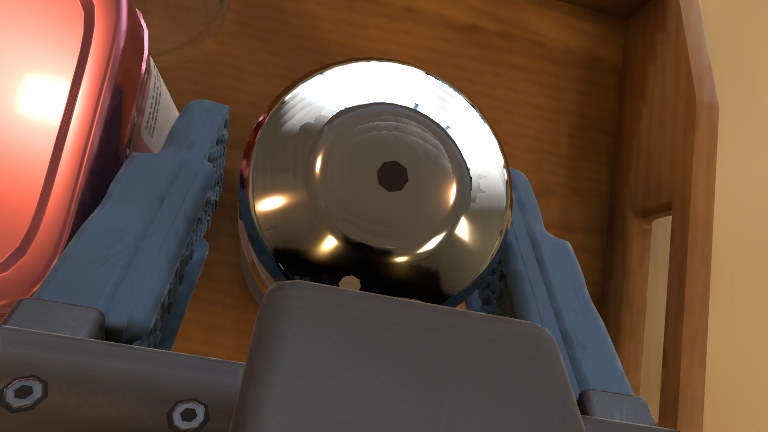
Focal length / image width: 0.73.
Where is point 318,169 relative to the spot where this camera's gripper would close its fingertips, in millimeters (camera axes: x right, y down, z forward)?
(-3, 3, -59)

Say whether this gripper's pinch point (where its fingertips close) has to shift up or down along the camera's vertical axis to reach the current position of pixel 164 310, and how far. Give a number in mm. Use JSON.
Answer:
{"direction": "down", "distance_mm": 29}

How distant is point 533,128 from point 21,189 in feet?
0.680

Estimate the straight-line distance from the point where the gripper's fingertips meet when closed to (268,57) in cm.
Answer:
10.8

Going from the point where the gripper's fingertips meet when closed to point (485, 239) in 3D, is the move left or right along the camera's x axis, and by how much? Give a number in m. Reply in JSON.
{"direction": "right", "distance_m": 0.027}

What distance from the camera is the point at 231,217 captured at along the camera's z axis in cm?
22.6

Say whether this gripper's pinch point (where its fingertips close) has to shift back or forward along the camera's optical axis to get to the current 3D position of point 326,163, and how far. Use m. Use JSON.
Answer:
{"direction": "back", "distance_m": 0.058}

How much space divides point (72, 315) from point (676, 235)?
20.1 centimetres

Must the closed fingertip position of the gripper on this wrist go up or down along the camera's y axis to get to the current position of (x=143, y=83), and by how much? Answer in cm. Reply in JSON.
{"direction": "up", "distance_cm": 2.1}

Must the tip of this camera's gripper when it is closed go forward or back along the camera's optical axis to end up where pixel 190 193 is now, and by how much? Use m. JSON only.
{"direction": "back", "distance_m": 0.045}

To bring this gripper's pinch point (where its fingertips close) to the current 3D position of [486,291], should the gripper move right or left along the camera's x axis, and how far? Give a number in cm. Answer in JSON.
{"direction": "right", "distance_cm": 3.4}

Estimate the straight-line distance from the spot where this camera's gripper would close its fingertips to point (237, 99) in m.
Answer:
0.101

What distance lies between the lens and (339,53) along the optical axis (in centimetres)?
24.6

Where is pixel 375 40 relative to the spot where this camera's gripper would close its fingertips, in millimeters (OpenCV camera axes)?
(4, -67, 93)

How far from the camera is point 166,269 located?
96 mm

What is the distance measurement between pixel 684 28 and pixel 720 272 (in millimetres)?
120

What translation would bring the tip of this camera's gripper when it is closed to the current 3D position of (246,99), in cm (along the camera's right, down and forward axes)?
(-4.9, -3.8, 7.7)

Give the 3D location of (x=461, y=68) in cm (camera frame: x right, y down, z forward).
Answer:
(3.5, -6.7, 25.6)

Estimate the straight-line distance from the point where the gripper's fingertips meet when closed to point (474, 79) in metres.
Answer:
0.122

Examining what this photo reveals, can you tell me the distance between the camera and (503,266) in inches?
4.94
